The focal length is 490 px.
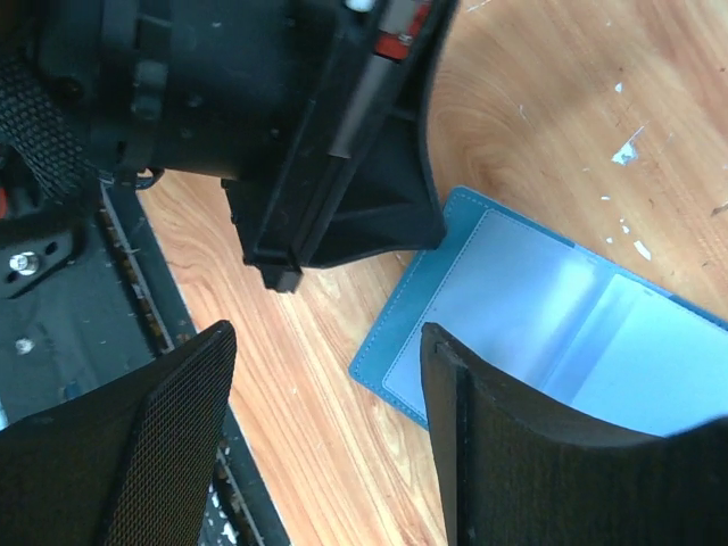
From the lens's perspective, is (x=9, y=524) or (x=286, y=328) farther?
(x=286, y=328)

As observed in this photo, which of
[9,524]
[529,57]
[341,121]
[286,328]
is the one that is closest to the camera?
[9,524]

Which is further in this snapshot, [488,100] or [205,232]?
[205,232]

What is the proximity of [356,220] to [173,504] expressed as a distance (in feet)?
0.388

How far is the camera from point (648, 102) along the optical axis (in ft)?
0.684

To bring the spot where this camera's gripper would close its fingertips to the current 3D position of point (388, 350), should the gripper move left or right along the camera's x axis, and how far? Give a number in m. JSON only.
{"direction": "right", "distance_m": 0.023}

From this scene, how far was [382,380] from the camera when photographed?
0.237 metres

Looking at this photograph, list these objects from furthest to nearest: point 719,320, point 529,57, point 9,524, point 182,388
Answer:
point 529,57
point 719,320
point 182,388
point 9,524

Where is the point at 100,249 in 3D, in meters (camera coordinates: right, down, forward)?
(-0.155, -0.014, 0.282)

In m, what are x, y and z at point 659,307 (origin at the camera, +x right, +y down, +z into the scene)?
(0.122, 0.014, 0.206)

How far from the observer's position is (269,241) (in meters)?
0.145

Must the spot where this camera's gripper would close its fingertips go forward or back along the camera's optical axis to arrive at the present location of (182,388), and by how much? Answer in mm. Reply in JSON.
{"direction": "back", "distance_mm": 49}

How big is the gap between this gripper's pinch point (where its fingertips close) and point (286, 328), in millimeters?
107

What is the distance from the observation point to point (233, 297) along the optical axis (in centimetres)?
26.0

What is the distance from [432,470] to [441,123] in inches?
6.41

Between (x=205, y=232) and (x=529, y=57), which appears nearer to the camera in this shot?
(x=529, y=57)

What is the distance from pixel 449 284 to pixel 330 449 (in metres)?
0.102

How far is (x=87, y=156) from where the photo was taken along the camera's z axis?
0.377 ft

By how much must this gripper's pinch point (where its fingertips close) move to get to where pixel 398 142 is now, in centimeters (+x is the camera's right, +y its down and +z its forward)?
(2.3, -6.3, 2.0)

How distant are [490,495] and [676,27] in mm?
218

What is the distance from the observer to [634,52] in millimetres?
210

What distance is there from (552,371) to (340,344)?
0.321 feet

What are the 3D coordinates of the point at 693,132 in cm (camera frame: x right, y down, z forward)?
(13.5, -5.8, 20.4)

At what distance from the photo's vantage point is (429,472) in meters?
0.231

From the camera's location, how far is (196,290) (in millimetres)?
266

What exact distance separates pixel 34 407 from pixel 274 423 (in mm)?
159

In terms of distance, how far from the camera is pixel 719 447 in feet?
0.117
